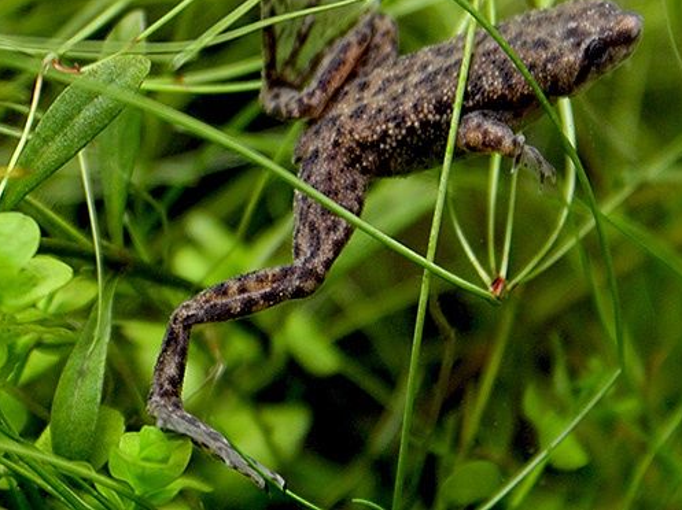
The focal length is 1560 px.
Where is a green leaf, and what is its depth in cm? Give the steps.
Pixel: (120, 140)
Endpoints: (114, 241), (133, 11)
Apparent size = √((133 − 114)² + (241 − 11)²) = 231 px
True size ≈ 2.2 cm
Depth = focal length × true size / apparent size = 1560 × 2.2 / 231 = 14.9 cm
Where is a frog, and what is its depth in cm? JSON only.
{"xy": [387, 139], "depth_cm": 15.0}
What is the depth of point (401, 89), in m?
0.151
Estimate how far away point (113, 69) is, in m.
0.129
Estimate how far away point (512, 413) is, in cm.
18.9
